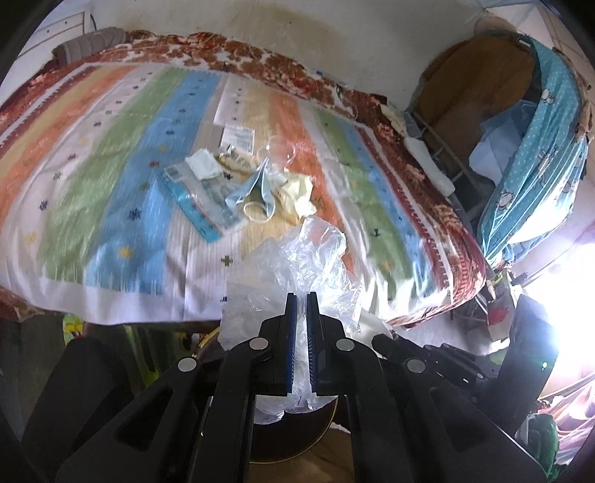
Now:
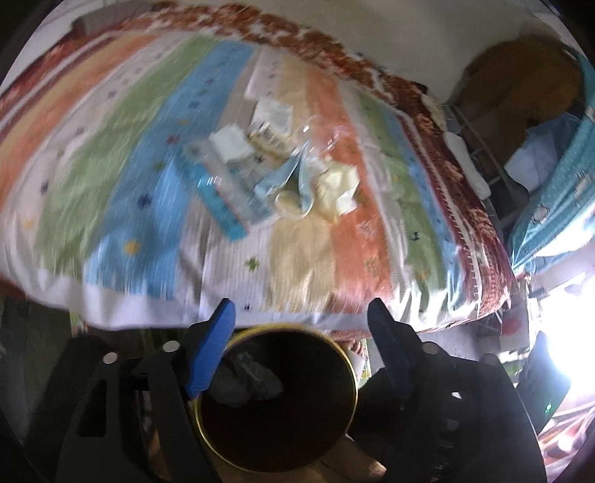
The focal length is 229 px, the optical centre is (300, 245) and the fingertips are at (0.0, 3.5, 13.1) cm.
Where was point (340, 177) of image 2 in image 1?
[298, 186]
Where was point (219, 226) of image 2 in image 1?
[197, 232]
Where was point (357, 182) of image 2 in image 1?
[311, 188]
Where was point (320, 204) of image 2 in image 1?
[283, 209]
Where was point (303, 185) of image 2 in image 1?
[264, 195]
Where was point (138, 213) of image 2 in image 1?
[129, 224]
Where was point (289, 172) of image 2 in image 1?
[251, 185]
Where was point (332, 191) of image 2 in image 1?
[292, 198]
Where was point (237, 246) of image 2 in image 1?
[214, 247]
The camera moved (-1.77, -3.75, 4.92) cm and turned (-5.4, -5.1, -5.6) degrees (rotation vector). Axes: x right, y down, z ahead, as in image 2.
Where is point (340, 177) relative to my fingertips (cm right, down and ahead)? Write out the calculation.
Same point in image 1: (298, 186)
Lens distortion: too large to triangulate
Estimated depth ≈ 30.2 cm
Right of the camera ≈ 5.4 cm
Down from the camera ≈ -9.4 cm
From the fingertips = (right, down, depth) − fingertips = (5.4, -9.4, 30.2) − (0.0, 3.5, 13.1) = (5.4, -12.9, 17.1) cm
If I closed now, would that point be between the fingertips? no
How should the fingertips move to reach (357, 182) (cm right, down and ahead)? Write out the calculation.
Same point in image 1: (311, 188)
Lens distortion: too large to triangulate
Estimated depth ≈ 30.6 cm
Right of the camera ≈ 7.9 cm
Down from the camera ≈ -8.9 cm
From the fingertips = (right, down, depth) − fingertips = (7.9, -8.9, 30.6) − (0.0, 3.5, 13.1) = (7.9, -12.4, 17.5) cm
If I closed now, would that point be between the fingertips? no
